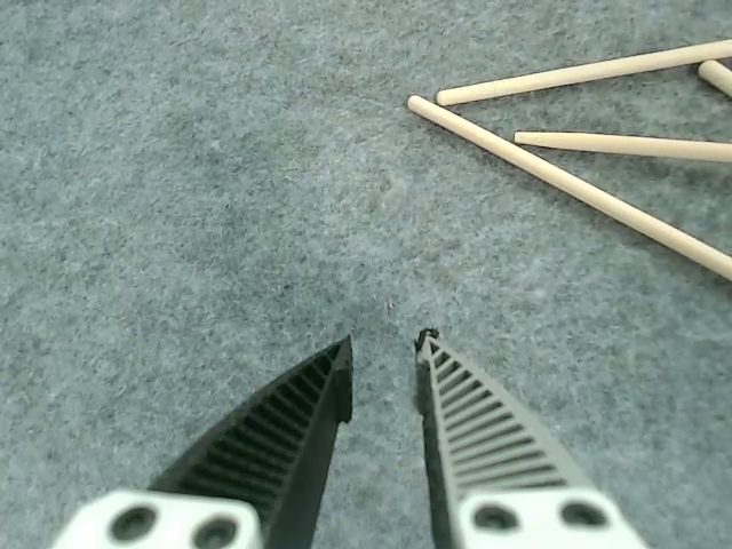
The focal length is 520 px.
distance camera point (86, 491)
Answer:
0.175 m
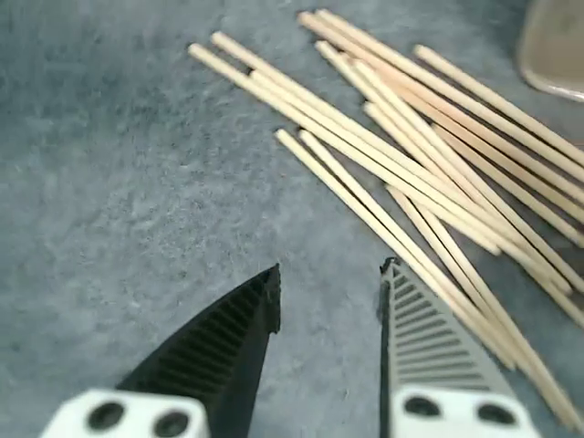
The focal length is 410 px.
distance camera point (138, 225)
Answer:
0.234 m
